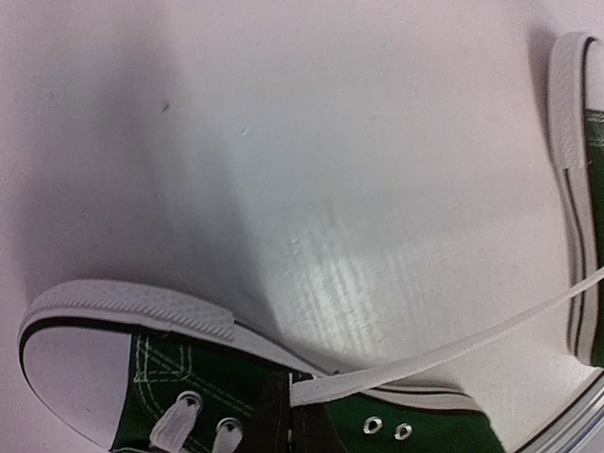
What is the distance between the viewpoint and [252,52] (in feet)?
0.428

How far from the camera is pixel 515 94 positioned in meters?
0.154

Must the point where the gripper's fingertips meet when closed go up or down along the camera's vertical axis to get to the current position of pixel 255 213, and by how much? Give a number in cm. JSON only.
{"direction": "up", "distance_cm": 5.5}

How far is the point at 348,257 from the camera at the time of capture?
0.477 ft

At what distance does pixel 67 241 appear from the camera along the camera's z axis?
0.124m

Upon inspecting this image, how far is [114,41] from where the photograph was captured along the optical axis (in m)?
0.119

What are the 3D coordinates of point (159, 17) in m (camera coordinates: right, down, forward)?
(-0.063, -0.096, 0.122)

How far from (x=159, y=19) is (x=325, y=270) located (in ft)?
0.467

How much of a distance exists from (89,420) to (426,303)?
0.633ft

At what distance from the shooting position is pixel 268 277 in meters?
0.140

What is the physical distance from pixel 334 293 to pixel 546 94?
19.3 centimetres

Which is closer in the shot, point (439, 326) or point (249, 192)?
point (249, 192)

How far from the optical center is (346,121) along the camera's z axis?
140 millimetres

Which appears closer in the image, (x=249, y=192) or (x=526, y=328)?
(x=249, y=192)

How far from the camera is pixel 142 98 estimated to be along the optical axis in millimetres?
125

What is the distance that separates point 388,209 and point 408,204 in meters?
0.011

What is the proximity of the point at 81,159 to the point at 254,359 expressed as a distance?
0.114 meters

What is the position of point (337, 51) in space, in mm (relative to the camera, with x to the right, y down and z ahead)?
(20, -79, 136)

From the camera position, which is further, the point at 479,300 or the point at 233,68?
the point at 479,300

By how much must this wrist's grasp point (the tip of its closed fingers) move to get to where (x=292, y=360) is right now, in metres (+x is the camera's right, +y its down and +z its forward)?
(-0.001, 0.005, 0.029)

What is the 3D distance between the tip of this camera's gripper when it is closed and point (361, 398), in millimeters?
43

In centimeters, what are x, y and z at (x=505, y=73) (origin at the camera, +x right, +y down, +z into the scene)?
(12.8, -8.9, 15.2)

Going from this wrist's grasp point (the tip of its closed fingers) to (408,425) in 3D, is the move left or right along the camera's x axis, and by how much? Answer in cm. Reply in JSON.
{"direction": "right", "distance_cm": 5.2}

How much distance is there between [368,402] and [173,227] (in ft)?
0.370

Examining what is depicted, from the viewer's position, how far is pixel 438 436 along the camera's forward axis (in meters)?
0.121
